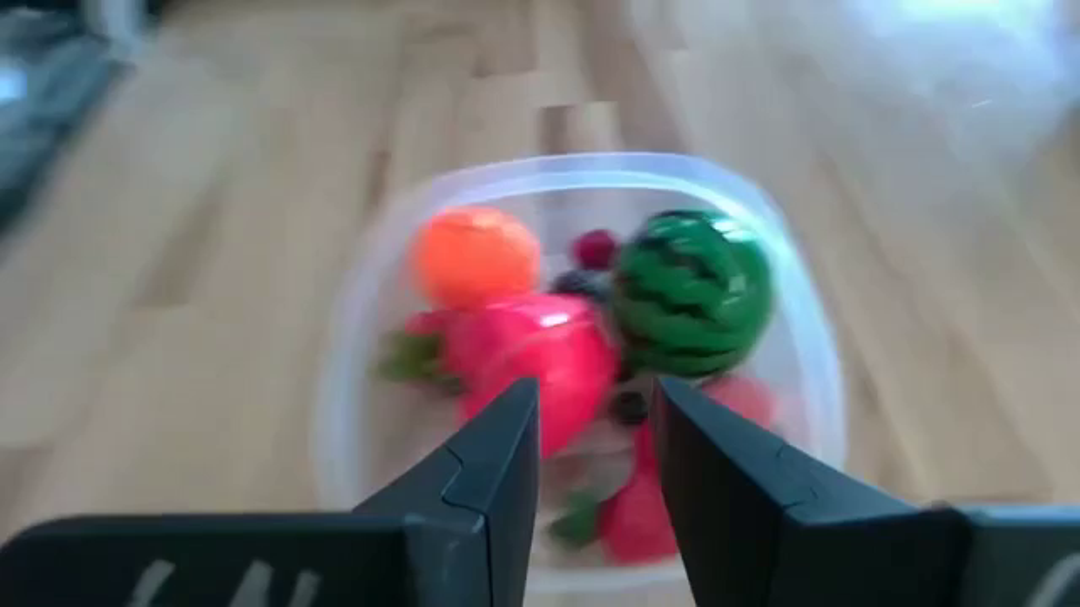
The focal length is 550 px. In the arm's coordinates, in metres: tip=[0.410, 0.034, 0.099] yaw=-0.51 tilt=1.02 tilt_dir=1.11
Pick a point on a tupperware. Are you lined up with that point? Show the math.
Tupperware: at (365, 329)
Where the gripper would land if lowered straight down: (605, 525)
Offset right in the image ≈ -0.102 m
Offset up in the image ≈ 0.092 m
Image right, in the arm's axes = (cos(yaw), sin(yaw)) = (cos(-0.51), sin(-0.51)) = (0.873, -0.488)
Image up, in the arm's axes = (-sin(yaw), cos(yaw)) = (0.488, 0.873)
Move = offset right · image right + offset up · image up = -0.102 · (0.873, -0.488) + 0.092 · (0.488, 0.873) = (-0.044, 0.130) m
Target = tip + move = (0.410, 0.034) + (-0.044, 0.130) = (0.366, 0.164) m
Length of the move = √((-0.044)² + 0.130²) = 0.137 m
Lined up (within 0.02 m)? 0.137 ≥ 0.02, so no
